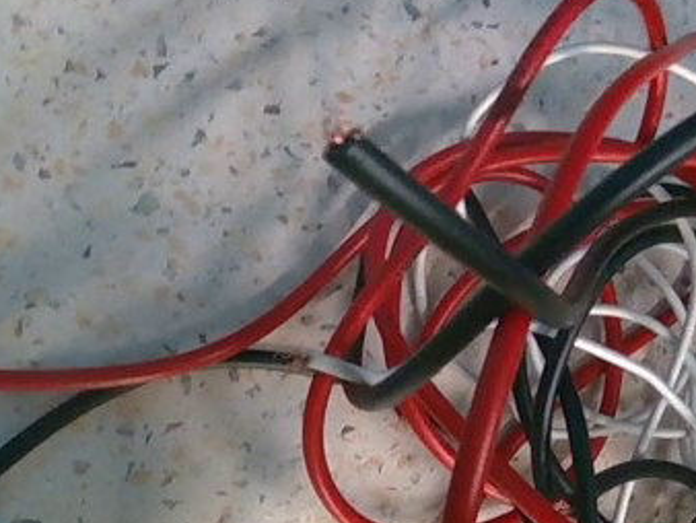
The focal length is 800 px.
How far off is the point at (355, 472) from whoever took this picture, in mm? 139 millimeters
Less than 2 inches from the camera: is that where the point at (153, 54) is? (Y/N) N
